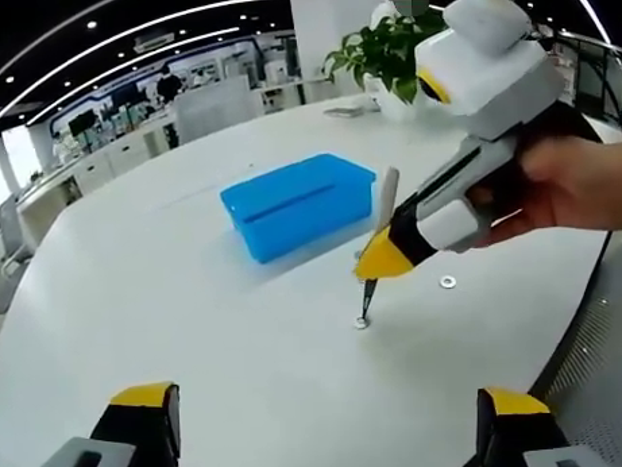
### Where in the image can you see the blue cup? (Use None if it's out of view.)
None

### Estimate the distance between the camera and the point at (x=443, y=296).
Approx. 23.0 centimeters.

